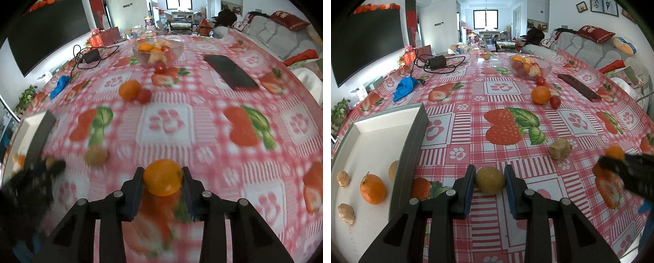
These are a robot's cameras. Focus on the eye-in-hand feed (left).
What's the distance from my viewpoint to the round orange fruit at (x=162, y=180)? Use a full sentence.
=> The round orange fruit at (x=162, y=180) has a depth from the camera of 9.8 centimetres.
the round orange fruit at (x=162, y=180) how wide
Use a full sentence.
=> The round orange fruit at (x=162, y=180) is roughly 3.5 centimetres across.
